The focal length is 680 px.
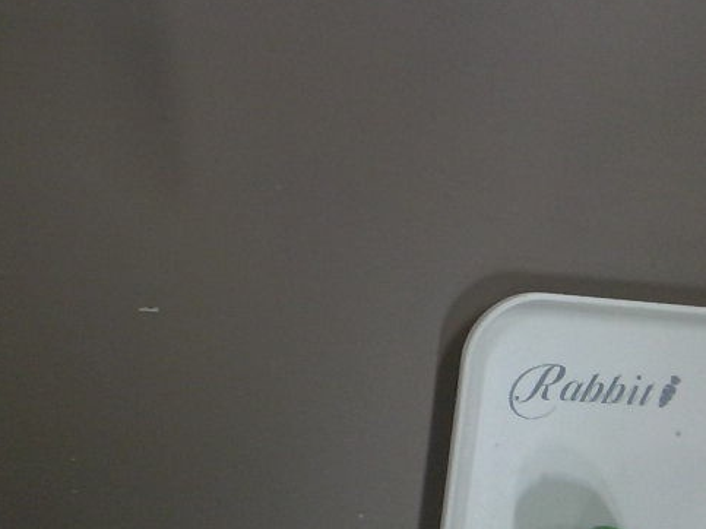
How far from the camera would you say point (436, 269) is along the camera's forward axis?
0.31m

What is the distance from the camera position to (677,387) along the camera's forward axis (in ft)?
1.13

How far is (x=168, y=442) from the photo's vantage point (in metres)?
0.30

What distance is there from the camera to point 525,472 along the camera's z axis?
336 millimetres

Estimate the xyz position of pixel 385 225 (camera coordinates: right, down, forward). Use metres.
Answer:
(0.014, -0.017, 0.305)

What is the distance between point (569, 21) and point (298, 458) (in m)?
0.23

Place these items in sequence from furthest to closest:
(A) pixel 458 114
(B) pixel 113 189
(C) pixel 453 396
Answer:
(C) pixel 453 396
(A) pixel 458 114
(B) pixel 113 189

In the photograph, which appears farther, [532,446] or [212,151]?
[532,446]

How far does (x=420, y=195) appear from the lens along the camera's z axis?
1.003 ft

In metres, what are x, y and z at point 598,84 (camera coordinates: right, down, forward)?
(0.112, -0.083, 0.314)

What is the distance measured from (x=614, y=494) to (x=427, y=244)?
0.525 feet

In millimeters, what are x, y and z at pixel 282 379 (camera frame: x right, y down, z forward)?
(-32, 52, 307)

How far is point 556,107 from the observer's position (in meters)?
0.31

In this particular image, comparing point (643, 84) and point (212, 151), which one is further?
point (643, 84)

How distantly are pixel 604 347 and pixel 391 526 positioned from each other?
133mm

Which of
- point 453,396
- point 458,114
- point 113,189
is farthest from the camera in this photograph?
point 453,396

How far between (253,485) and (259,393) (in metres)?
0.04

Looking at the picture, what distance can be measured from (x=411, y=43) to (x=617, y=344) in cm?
17.3

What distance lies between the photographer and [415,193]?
1.001 ft

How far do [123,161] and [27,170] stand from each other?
0.04 metres

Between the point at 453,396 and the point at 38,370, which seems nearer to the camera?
the point at 38,370

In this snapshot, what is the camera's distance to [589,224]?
12.78 inches

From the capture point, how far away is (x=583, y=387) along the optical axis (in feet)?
1.10
